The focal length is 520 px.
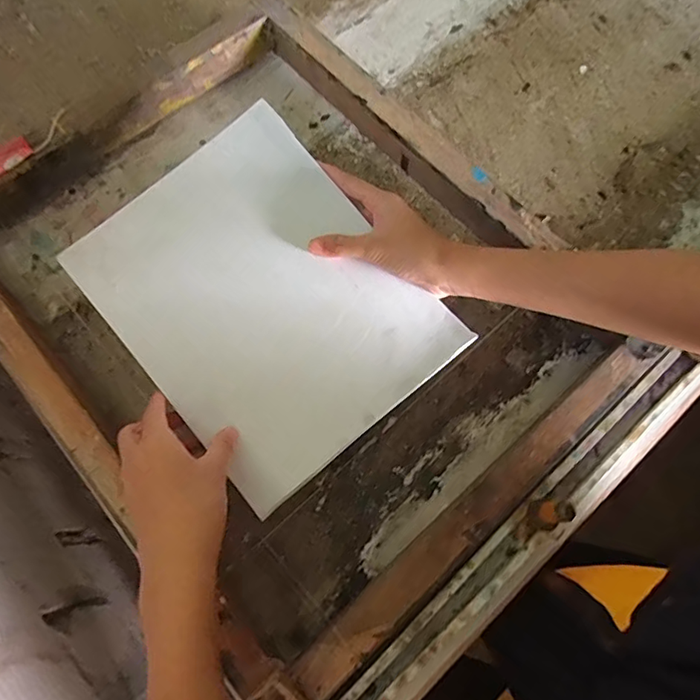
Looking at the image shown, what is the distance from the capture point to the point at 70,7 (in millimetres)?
583

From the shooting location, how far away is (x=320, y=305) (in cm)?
41.0

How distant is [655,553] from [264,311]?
120.8cm

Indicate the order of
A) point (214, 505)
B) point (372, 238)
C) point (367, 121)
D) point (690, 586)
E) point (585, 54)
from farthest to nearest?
point (690, 586), point (585, 54), point (367, 121), point (372, 238), point (214, 505)

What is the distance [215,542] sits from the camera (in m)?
0.284

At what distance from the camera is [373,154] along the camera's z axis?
52.0 cm

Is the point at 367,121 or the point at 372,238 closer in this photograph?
the point at 372,238

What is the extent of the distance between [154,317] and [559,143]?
42.7 centimetres

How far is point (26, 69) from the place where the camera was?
21.90 inches

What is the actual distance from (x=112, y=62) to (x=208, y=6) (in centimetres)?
12.6

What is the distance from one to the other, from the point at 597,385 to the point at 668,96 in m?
0.370

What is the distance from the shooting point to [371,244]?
396 mm

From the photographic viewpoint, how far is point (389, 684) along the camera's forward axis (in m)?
0.348

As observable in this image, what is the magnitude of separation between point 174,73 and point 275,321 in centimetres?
27.4

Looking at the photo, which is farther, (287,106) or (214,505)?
(287,106)

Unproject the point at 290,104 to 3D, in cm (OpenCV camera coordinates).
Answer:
(-6.2, -25.3, 53.9)

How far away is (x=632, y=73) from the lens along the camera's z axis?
566 millimetres

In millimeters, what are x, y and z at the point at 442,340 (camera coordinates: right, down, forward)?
(71, -7, 402)

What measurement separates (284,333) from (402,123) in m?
0.225

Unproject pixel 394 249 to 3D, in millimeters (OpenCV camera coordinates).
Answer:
(33, -75, 390)

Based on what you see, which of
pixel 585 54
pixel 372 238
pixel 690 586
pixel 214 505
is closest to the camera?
pixel 214 505

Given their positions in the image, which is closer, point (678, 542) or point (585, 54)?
point (585, 54)

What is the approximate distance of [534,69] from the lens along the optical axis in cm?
56.0
